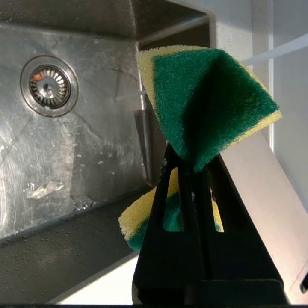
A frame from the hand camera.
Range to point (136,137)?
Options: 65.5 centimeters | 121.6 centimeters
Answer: 65.5 centimeters
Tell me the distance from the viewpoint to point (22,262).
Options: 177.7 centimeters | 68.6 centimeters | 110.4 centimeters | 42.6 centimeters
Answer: 42.6 centimeters
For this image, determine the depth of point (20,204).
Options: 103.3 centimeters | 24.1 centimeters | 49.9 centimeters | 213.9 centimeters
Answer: 49.9 centimeters
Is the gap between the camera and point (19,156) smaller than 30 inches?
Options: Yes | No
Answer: Yes
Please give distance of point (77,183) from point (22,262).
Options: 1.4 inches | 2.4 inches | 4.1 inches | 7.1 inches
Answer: 7.1 inches
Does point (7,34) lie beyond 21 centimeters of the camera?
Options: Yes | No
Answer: Yes
